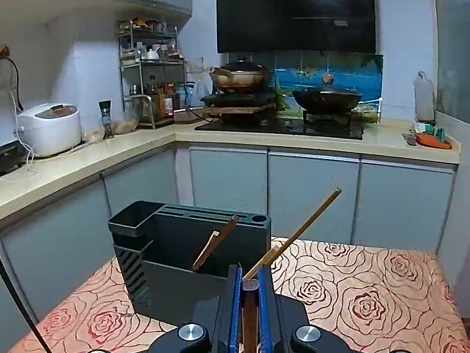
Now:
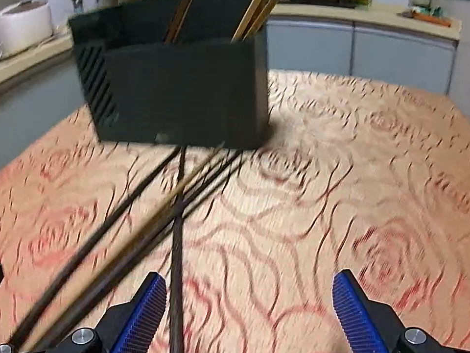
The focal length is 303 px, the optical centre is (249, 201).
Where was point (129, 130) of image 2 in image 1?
[161, 313]
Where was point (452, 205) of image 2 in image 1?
out of view
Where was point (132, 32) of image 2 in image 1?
[163, 239]
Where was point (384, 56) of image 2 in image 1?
[388, 186]
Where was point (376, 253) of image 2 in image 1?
out of view
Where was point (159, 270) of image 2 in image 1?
out of view
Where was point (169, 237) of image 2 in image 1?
out of view
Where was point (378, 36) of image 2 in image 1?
[382, 167]
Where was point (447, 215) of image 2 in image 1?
out of view
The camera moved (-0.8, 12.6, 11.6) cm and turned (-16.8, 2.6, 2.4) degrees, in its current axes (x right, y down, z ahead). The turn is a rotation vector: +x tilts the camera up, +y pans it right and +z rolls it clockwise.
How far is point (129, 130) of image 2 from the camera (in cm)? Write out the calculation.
Match in image 1: (161, 313)
Lens distortion: too large to triangulate
Depth ~ 31.8 cm
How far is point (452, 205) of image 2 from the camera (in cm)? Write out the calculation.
Match in image 1: out of view, so can't triangulate
Depth ~ 22.5 cm
